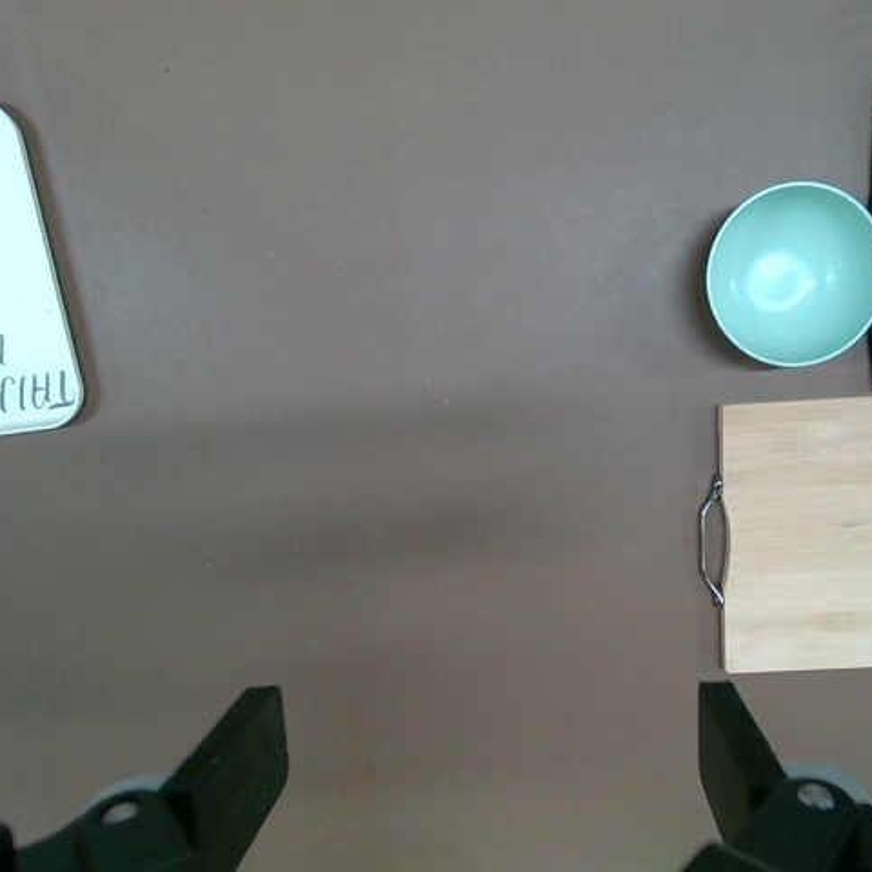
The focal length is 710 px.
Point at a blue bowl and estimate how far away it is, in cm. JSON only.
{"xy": [796, 273], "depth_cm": 55.4}
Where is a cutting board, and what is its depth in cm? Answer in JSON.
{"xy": [869, 553], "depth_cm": 58.8}
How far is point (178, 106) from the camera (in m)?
0.549
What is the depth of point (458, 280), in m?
0.569
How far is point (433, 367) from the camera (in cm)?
58.1
